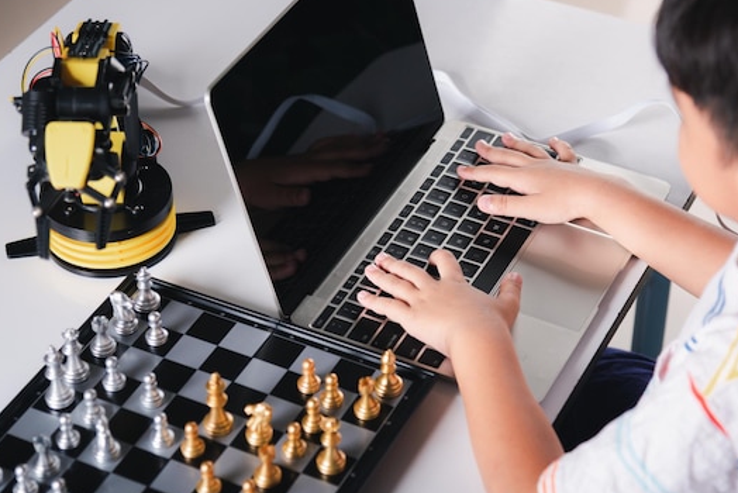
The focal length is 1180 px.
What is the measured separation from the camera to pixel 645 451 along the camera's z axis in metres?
0.97

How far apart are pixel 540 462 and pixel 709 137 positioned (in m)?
0.33

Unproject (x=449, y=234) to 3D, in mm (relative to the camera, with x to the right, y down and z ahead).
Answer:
(94, -14, 1377)

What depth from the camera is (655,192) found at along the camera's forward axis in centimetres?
142

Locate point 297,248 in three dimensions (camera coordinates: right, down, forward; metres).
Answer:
(-0.08, 0.00, 1.27)

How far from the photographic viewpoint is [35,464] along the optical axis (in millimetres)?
1064

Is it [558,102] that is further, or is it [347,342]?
[558,102]

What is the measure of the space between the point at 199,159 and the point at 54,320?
0.31m

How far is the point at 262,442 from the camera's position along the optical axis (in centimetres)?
108

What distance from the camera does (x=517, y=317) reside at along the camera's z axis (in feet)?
4.14

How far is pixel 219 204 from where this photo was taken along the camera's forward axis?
55.9 inches

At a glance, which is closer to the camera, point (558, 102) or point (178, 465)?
point (178, 465)

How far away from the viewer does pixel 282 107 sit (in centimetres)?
124

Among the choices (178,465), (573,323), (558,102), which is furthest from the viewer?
(558,102)

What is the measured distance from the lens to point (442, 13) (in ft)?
5.70

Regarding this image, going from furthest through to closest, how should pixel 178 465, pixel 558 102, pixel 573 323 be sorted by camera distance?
pixel 558 102
pixel 573 323
pixel 178 465

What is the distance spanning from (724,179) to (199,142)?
73cm

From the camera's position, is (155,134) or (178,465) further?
(155,134)

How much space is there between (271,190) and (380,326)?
18 cm

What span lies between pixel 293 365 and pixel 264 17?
706 mm

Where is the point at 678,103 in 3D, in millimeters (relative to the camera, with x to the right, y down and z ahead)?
(274, -127, 1045)

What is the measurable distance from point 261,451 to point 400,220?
0.43 metres

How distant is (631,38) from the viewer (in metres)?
1.68
